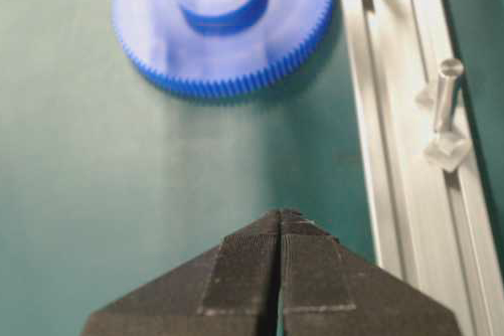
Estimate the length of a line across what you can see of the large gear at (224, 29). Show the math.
Physical span ~ 14.2 cm
Edges: (115, 29), (326, 29)
Span in the image = 326 - 115 = 211 px
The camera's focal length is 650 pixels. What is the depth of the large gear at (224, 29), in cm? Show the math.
Distance = focal length * physical span / span in the image = 650 * 14.2 / 211 = 43.7 cm
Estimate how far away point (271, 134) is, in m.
0.405
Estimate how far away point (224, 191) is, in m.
0.393
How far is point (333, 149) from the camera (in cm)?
39.4
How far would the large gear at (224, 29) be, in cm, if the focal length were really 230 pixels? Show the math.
Distance = focal length * physical span / span in the image = 230 * 14.2 / 211 = 15.5 cm
